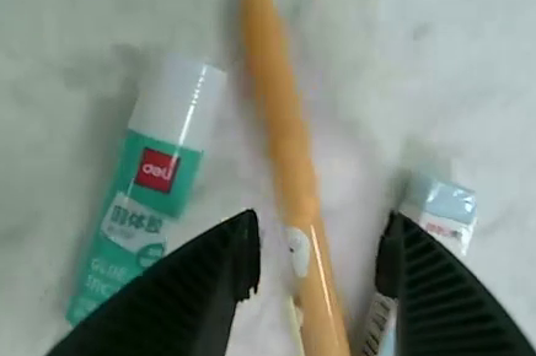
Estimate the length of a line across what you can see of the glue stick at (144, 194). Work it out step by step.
Actual size ≈ 1.9 cm
Endpoints: (112, 183), (185, 209)
Size in the image = √((185 - 112)² + (209 - 183)²) = 77 px
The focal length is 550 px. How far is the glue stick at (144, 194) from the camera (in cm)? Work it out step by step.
Distance from the camera = focal length × actual size / size in the image = 550 × 1.9 / 77 = 13.6 cm
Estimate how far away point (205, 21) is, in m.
0.154
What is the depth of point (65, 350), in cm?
8.4
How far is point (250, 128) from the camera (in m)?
0.157
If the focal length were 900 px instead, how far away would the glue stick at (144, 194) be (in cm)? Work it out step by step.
Distance from the camera = focal length × actual size / size in the image = 900 × 1.9 / 77 = 22.2 cm
